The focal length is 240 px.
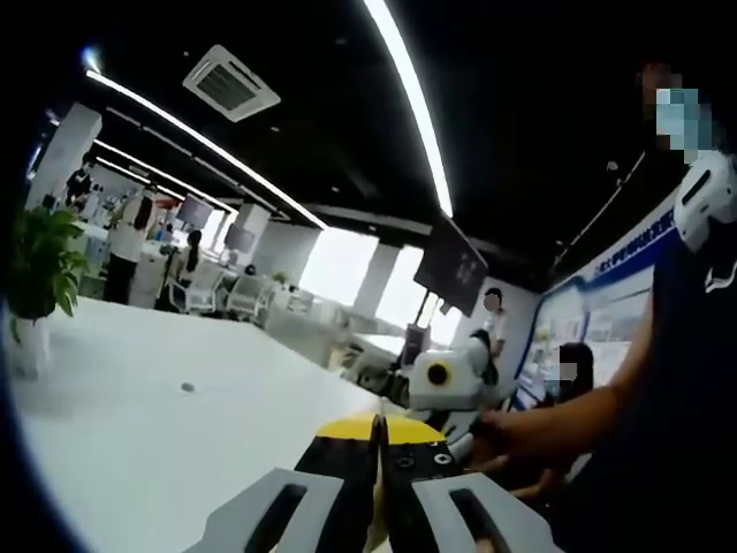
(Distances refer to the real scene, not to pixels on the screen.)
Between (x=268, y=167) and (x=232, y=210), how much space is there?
2883 mm

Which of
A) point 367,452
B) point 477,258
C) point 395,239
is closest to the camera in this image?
point 367,452

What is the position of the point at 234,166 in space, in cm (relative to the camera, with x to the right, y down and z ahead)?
(-300.5, -276.1, 377.0)

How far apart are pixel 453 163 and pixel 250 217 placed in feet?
17.443

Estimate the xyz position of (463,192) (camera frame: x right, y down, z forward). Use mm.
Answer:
(1091, -1431, 2876)

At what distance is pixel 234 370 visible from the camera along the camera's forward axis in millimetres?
670

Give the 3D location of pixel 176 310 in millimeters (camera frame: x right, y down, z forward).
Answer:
(-2317, 104, 2050)

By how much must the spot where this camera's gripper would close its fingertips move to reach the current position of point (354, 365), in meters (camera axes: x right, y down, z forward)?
(-0.274, 0.613, 2.321)

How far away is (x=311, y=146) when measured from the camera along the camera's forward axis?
2.809m

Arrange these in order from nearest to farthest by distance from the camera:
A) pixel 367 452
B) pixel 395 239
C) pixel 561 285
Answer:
1. pixel 367 452
2. pixel 561 285
3. pixel 395 239

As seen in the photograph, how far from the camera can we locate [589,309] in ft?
6.226

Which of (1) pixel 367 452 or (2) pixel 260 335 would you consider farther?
(2) pixel 260 335

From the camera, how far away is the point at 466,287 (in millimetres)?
1278

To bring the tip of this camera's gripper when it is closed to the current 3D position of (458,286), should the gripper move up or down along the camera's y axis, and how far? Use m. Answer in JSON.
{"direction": "up", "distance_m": 0.127}

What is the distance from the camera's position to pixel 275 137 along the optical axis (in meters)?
2.633

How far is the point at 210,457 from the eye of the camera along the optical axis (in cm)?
28.5

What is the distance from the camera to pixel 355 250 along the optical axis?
555.2 centimetres

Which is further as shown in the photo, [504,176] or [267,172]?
[267,172]

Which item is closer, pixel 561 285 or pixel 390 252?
pixel 561 285

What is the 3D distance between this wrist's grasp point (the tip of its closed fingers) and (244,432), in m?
0.475

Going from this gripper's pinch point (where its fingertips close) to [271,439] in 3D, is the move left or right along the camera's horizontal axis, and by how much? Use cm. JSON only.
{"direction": "left", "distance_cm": 24.1}

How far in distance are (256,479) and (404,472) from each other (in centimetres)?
41.8

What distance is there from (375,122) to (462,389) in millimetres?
2760

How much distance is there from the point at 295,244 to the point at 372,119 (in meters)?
4.254

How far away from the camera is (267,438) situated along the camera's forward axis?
1.430 ft

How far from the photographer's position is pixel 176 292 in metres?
1.977

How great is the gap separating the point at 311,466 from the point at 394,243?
17.944ft
